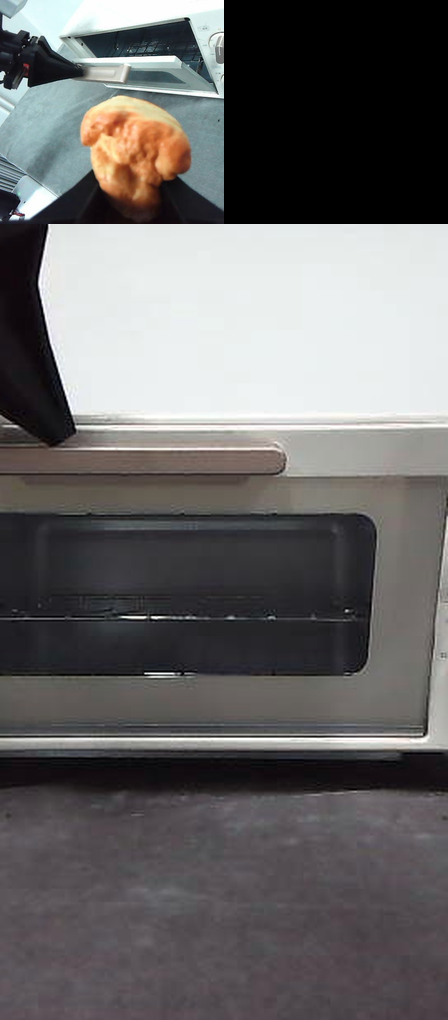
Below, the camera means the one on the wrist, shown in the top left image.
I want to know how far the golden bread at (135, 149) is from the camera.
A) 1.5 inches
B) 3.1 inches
B
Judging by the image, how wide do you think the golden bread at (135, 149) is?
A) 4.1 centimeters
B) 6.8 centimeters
A
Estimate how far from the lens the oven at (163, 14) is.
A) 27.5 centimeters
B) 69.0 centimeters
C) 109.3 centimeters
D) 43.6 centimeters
A
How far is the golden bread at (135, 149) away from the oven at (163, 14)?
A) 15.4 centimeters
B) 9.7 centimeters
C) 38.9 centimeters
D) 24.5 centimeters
D
